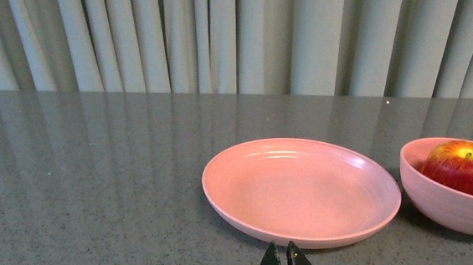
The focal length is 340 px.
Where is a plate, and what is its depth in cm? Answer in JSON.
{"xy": [299, 188], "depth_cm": 36.4}
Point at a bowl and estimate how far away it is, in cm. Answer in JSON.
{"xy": [455, 205], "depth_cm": 26.9}
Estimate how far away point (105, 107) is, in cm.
61.9
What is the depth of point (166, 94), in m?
0.701
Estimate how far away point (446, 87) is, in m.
0.716
